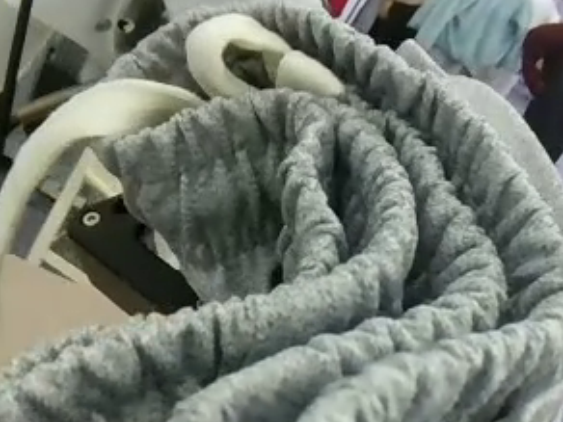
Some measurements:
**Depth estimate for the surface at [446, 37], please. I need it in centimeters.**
359.9 cm.

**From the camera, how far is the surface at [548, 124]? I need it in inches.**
144.9 in.

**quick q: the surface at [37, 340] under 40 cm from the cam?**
No.

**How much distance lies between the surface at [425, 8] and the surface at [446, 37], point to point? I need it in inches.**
7.8 in.

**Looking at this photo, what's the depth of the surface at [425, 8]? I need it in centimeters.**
363.0 cm.

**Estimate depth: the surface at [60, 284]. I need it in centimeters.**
83.7 cm.

